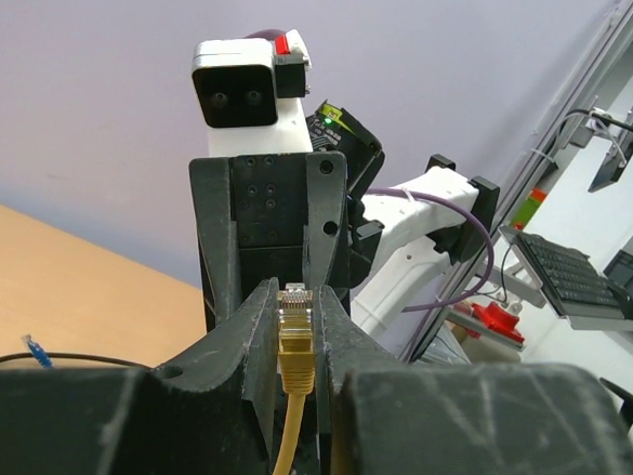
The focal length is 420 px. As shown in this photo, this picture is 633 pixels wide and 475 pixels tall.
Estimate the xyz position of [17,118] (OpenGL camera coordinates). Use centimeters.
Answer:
(-52.2, 20.8, -73.2)

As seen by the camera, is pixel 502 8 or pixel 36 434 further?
pixel 502 8

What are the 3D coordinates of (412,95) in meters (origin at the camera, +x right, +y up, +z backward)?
(0.169, 0.248, -0.744)

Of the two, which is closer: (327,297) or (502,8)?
(327,297)

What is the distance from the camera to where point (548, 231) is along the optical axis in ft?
9.115

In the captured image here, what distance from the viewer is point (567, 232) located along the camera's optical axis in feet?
8.693

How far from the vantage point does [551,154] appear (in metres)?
0.740

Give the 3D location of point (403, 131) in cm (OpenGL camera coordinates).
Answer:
(15.6, 19.1, -76.6)

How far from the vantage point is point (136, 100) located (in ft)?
2.403

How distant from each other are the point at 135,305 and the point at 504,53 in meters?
0.751

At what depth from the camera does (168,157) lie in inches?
30.31

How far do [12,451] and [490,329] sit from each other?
1.493 m

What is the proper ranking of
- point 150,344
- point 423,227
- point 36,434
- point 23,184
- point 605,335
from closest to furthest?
point 36,434
point 423,227
point 150,344
point 23,184
point 605,335

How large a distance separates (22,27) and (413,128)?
2.214ft

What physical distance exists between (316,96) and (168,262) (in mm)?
429

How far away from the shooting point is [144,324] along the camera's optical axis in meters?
0.652

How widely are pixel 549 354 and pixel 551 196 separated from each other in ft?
3.448

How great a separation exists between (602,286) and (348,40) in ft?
2.132

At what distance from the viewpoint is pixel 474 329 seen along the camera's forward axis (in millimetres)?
1362

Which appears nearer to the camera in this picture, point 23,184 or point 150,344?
point 150,344

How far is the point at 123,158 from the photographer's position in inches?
30.16

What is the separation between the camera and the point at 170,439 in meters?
0.044

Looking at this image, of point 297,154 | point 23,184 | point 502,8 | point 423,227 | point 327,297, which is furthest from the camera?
point 23,184
